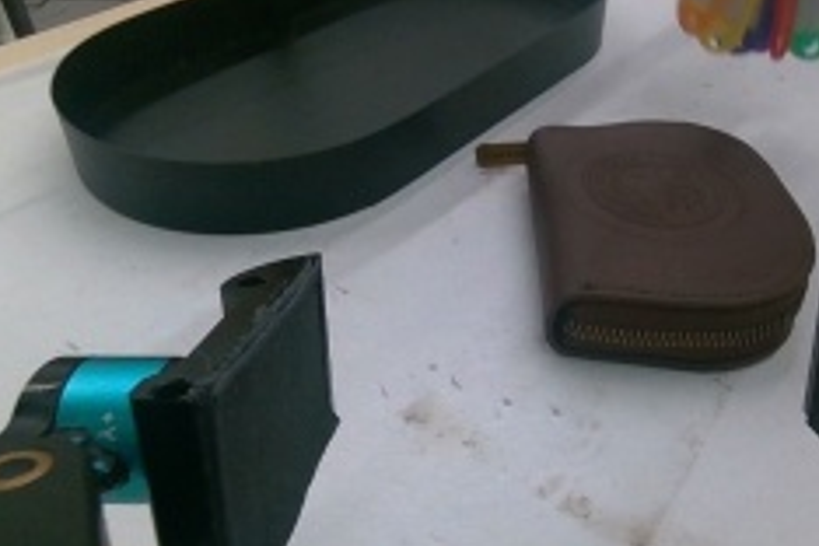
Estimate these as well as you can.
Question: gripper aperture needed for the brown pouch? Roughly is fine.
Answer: 86 mm

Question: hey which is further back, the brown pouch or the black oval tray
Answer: the black oval tray

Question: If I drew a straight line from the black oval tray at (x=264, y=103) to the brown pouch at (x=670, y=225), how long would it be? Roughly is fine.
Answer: 203 mm

